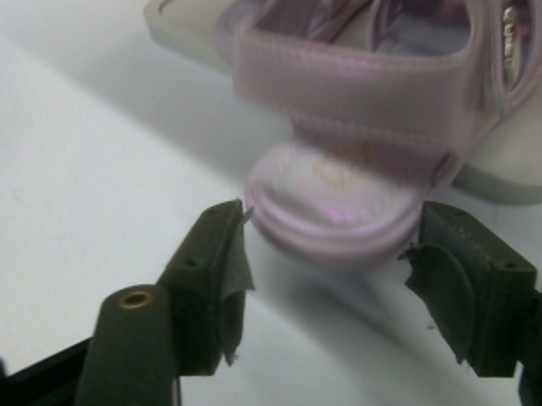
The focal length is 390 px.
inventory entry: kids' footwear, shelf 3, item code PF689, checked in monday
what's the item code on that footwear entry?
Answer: the item code is PF689.
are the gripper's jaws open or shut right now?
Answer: the jaws are open, with a gap between them.
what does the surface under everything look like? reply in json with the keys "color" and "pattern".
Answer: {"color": "white", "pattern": "plain"}
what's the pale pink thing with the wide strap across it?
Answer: a sandal
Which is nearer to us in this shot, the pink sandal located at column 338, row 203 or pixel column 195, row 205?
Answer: pink sandal located at column 338, row 203
